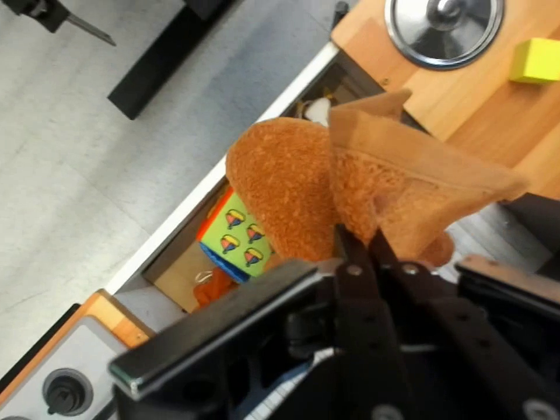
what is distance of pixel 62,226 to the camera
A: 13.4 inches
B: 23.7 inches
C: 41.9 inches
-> C
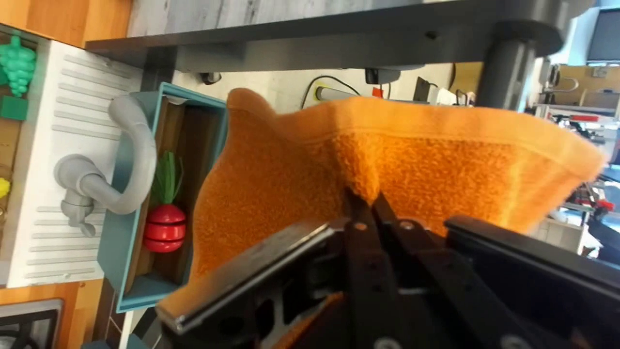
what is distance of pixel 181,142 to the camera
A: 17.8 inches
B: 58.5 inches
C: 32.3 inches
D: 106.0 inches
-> A
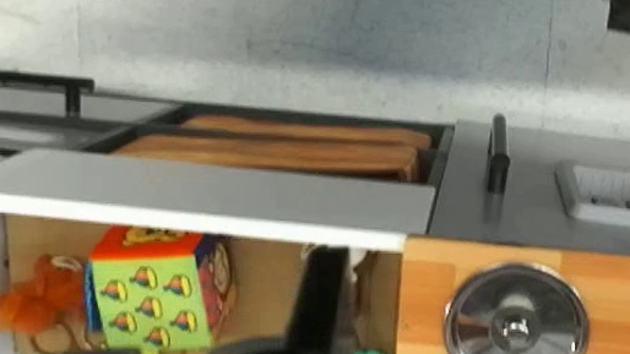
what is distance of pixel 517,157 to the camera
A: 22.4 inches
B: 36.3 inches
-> B
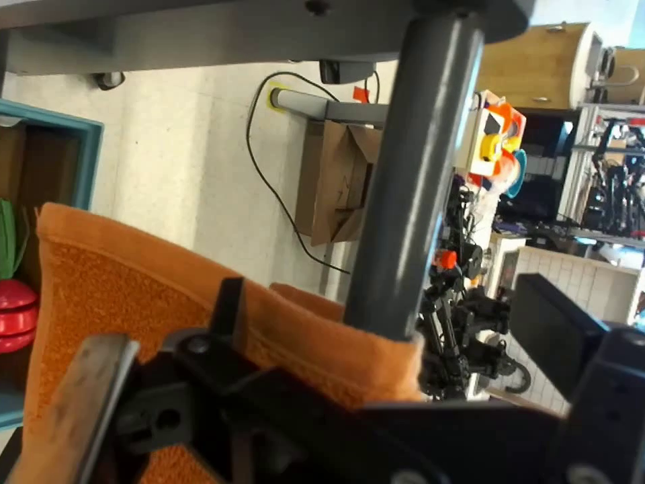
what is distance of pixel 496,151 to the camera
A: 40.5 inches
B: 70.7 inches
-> A
